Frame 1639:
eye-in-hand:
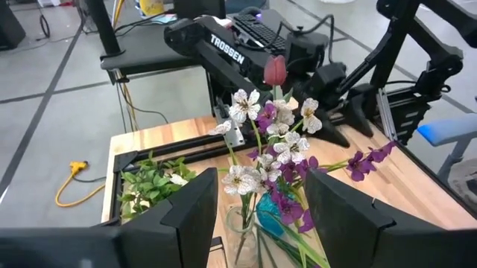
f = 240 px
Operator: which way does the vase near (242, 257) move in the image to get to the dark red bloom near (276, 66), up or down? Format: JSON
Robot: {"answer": "up"}
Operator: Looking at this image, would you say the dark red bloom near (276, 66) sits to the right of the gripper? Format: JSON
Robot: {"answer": true}
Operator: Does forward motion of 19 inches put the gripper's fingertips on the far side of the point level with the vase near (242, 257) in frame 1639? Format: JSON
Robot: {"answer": true}
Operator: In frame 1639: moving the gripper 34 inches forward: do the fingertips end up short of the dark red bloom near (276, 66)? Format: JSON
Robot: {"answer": false}
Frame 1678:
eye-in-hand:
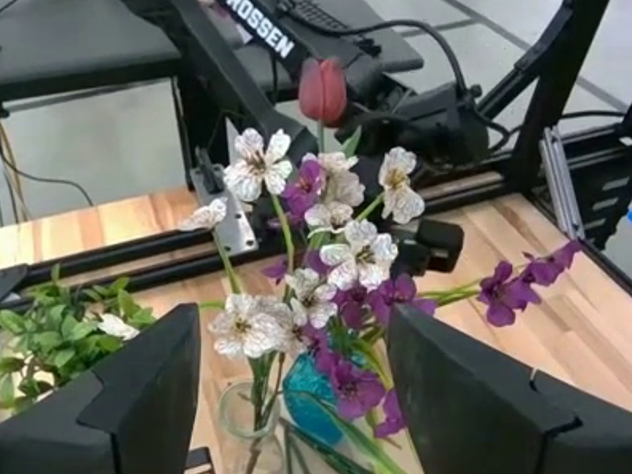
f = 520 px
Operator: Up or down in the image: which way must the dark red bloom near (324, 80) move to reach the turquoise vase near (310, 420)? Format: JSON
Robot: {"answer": "down"}
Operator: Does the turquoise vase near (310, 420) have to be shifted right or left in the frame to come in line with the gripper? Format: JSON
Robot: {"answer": "left"}
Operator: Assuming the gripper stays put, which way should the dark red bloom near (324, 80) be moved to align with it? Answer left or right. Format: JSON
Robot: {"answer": "left"}
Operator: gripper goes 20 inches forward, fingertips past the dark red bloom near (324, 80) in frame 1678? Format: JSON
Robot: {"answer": true}
